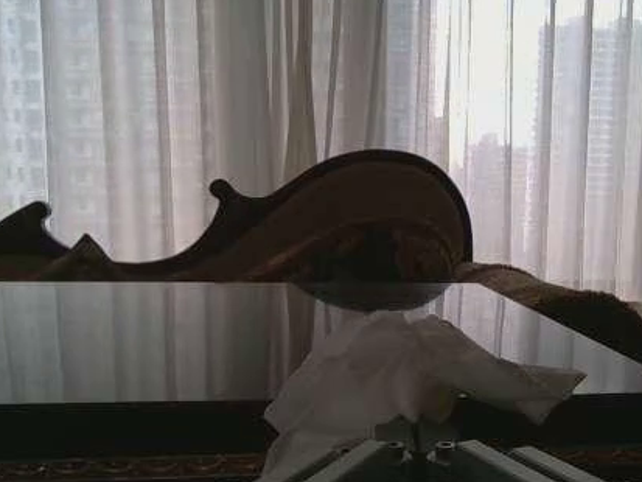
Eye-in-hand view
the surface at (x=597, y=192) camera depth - 2.6 m
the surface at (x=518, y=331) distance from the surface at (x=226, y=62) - 2.2 m
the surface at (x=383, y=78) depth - 2.5 m
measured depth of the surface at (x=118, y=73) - 2.5 m
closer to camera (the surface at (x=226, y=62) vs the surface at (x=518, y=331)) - the surface at (x=518, y=331)
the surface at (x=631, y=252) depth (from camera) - 2.6 m
